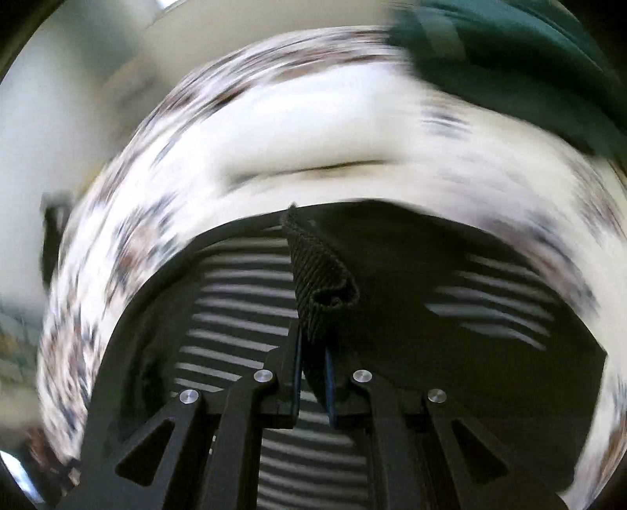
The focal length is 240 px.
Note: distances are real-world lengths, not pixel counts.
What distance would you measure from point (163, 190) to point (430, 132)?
0.827 feet

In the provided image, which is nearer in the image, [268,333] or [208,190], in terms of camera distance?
[268,333]

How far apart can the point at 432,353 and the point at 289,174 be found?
0.493 ft

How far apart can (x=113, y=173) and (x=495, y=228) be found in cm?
48.1

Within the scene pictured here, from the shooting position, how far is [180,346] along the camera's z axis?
13.4 cm

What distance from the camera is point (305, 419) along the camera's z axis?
102mm

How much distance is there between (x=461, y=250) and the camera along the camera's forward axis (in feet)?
0.38

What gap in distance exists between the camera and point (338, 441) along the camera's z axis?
0.09 meters

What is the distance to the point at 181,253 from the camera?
162 millimetres

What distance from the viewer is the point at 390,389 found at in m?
0.07

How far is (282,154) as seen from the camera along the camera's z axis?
0.583 feet

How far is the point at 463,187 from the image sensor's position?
13.2cm

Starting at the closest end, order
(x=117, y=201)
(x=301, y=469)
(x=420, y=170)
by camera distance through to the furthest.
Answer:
(x=301, y=469) → (x=420, y=170) → (x=117, y=201)

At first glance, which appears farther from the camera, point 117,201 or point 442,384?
point 117,201

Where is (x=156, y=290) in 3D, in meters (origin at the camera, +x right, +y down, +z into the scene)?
(-0.115, 0.021, 0.157)

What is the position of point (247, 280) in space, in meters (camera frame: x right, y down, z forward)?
(-0.036, 0.010, 0.143)

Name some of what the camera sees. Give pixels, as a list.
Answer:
- dark green cloth [510,59]

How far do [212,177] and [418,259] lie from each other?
0.572ft
